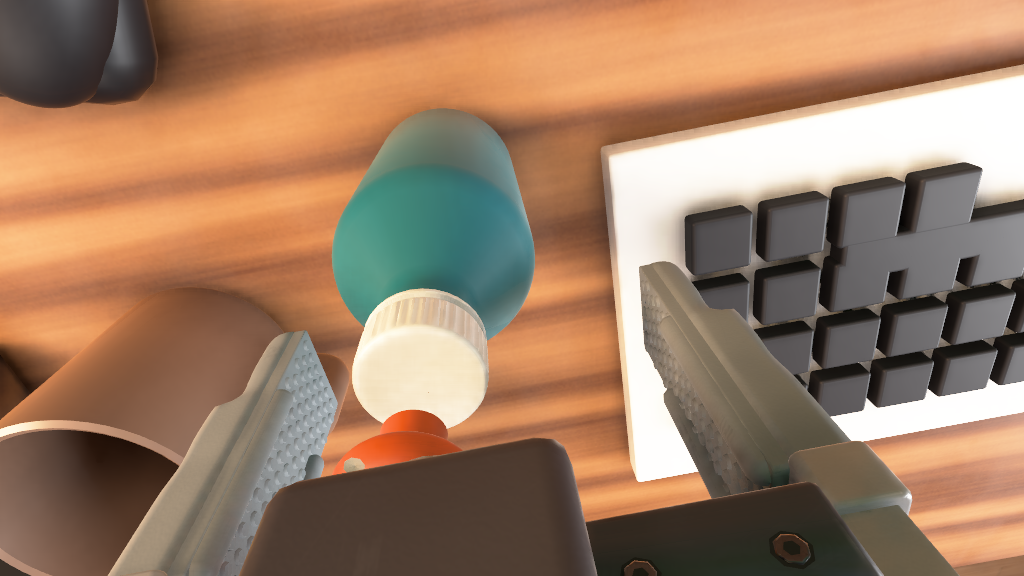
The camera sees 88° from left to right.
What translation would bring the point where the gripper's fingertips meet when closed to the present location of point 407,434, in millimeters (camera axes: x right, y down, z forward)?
(-7, 7, -78)

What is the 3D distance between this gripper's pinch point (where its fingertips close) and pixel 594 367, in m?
0.154

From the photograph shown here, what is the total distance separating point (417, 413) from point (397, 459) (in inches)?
0.66

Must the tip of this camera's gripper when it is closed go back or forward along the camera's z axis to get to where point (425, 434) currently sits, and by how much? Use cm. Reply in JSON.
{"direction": "back", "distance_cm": 7.7}

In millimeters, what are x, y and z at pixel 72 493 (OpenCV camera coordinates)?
(-185, 86, 225)

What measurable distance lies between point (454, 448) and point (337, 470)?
17mm

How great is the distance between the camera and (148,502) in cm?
24.2

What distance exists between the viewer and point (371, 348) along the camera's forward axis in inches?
4.11

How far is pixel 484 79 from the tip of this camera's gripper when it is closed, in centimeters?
12.1

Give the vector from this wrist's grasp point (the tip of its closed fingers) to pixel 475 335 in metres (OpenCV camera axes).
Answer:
(0.001, -0.005, -0.045)

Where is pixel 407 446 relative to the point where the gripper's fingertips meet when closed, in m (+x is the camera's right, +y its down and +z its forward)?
(-0.006, 0.008, -0.080)

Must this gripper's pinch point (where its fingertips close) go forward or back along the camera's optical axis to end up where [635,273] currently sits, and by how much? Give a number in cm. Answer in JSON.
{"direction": "forward", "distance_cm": 9.4}

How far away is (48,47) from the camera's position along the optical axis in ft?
0.545

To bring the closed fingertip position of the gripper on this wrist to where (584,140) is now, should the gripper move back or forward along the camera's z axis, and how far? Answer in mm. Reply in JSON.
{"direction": "forward", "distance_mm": 81}

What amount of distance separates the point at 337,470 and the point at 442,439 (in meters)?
0.016

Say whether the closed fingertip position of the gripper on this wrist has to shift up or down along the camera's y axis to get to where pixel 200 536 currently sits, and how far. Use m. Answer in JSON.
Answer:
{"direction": "down", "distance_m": 0.028}

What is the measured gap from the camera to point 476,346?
4.26 inches

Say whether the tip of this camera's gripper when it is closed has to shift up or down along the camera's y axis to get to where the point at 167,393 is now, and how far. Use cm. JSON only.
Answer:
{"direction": "down", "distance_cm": 2.4}

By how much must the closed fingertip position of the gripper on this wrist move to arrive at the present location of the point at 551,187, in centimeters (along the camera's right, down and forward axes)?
(2.7, -6.1, 9.0)

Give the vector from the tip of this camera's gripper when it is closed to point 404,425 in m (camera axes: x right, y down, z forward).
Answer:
(-0.009, 0.009, -0.067)
